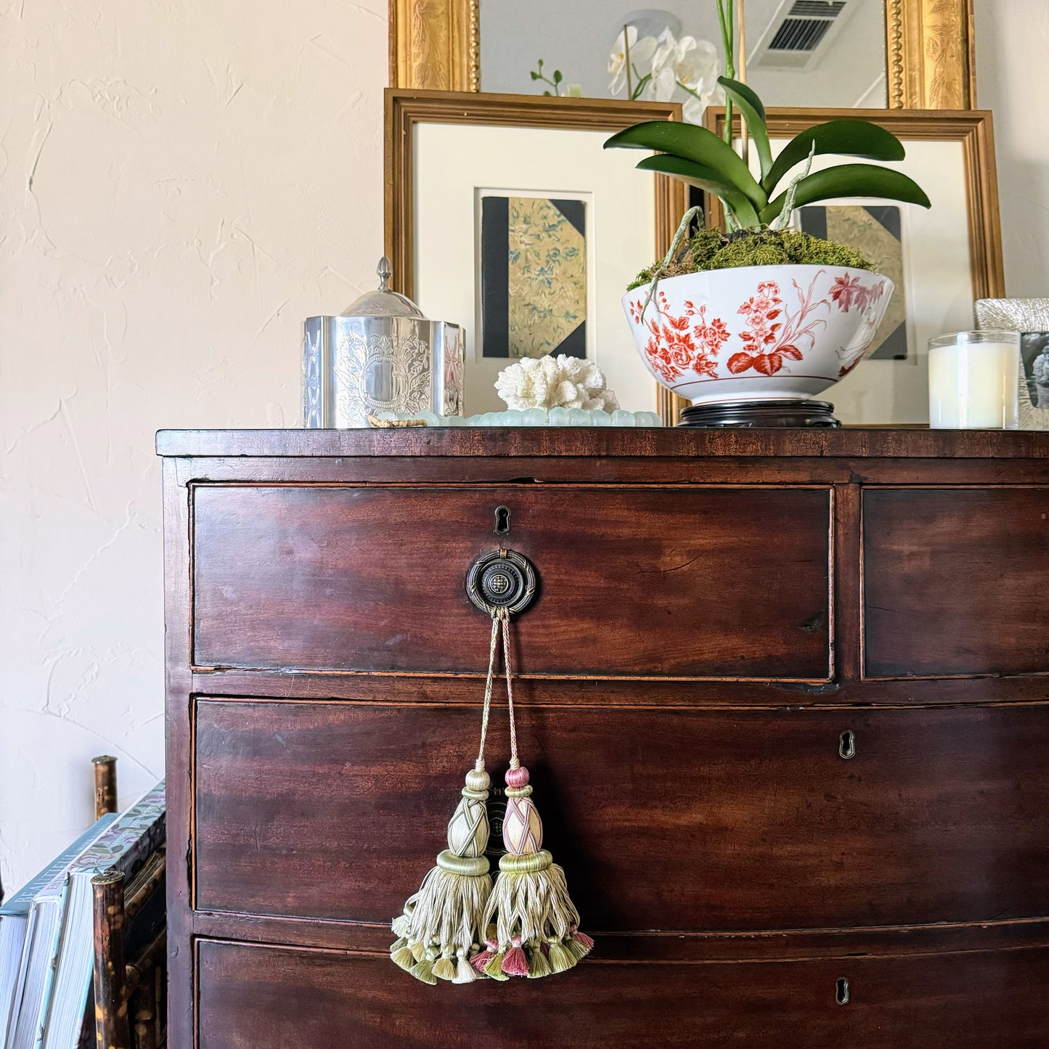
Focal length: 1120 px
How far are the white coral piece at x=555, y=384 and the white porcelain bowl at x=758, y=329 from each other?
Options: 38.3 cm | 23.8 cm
23.8 cm

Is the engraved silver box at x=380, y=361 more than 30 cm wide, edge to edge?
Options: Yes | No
No

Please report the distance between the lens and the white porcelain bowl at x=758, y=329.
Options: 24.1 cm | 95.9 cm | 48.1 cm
95.9 cm

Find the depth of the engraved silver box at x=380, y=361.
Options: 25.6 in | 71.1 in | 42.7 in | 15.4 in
42.7 in

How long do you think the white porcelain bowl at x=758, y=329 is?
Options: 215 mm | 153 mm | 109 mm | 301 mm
215 mm

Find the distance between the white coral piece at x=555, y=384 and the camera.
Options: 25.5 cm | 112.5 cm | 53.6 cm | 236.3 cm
112.5 cm

